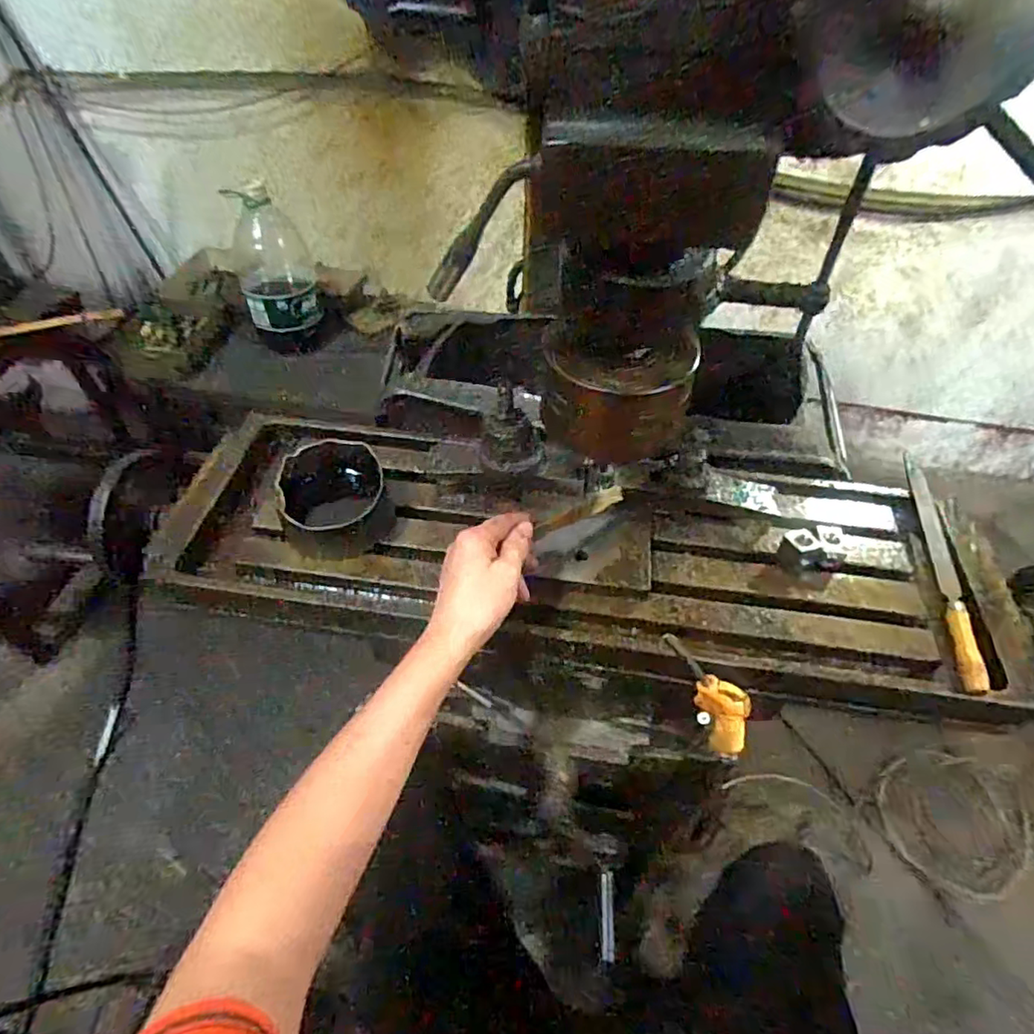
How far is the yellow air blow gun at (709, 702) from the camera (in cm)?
51.9
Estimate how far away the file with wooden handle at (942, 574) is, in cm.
57.5
